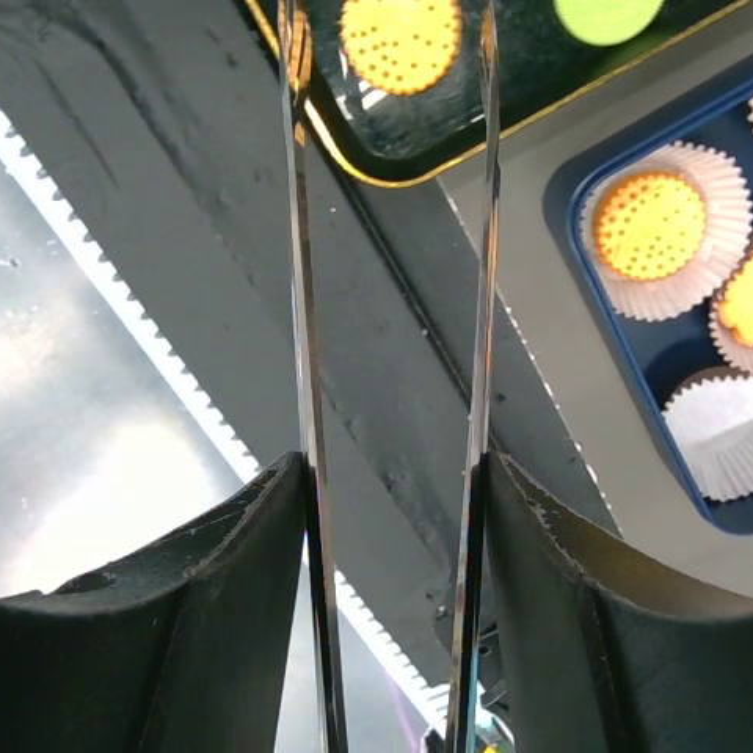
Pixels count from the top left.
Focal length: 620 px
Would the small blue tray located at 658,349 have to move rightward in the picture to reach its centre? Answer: No.
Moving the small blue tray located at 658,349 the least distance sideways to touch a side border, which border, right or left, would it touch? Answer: Right.
